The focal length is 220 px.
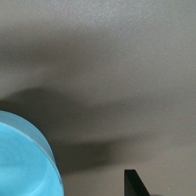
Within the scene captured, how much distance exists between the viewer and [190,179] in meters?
0.212

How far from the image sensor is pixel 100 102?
0.593 ft

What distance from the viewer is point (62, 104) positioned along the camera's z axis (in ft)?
0.583

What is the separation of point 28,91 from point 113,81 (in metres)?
0.068

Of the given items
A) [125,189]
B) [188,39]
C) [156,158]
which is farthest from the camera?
[156,158]

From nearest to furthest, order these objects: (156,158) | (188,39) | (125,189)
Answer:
(125,189) → (188,39) → (156,158)

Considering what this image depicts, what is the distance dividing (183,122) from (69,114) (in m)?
0.096

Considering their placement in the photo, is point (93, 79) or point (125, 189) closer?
point (125, 189)

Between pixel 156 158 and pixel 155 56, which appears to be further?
pixel 156 158

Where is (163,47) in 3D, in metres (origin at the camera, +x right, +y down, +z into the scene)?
(0.050, -0.039, 0.173)

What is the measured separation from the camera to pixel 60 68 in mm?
169

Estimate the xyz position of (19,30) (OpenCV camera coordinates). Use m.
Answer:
(-0.058, -0.050, 0.157)

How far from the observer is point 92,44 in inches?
6.54

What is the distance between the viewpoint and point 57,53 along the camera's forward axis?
16.5 centimetres

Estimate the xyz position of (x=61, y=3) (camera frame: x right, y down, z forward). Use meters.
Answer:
(-0.026, -0.068, 0.155)

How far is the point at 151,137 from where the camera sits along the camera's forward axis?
0.639ft

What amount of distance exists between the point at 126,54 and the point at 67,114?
0.221ft

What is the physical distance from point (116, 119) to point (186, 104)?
0.058 m

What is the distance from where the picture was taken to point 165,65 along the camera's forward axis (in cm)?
17.7

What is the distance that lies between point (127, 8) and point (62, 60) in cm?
6.1

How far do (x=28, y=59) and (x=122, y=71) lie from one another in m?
0.074

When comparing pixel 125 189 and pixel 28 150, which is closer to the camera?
pixel 125 189

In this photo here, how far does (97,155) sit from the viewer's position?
0.195 metres
